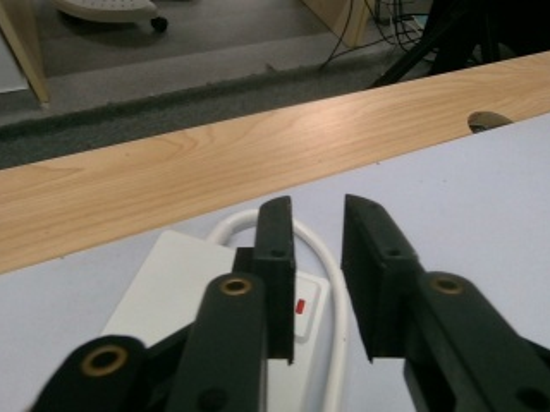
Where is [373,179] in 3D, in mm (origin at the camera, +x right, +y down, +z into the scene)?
(66, -18, 248)

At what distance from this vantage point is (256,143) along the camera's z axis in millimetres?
291

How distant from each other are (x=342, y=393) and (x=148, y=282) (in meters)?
0.101

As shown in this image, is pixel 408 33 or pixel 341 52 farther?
pixel 408 33

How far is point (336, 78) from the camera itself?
1.419 meters

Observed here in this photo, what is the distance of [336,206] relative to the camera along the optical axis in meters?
0.232

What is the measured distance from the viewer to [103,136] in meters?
1.154

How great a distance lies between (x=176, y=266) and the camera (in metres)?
0.171

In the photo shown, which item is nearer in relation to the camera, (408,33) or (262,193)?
(262,193)

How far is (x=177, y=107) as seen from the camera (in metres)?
1.252

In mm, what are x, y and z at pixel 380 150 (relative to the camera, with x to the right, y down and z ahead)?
(85, -45, 298)

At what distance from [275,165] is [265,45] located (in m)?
1.385

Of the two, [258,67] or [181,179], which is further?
[258,67]

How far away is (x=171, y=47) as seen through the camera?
1460 mm

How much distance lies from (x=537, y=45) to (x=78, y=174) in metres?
1.225

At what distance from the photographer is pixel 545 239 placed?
0.755 ft

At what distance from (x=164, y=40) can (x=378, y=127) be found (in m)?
1.414

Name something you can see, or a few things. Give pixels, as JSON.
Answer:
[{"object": "red switch", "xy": [301, 304]}]
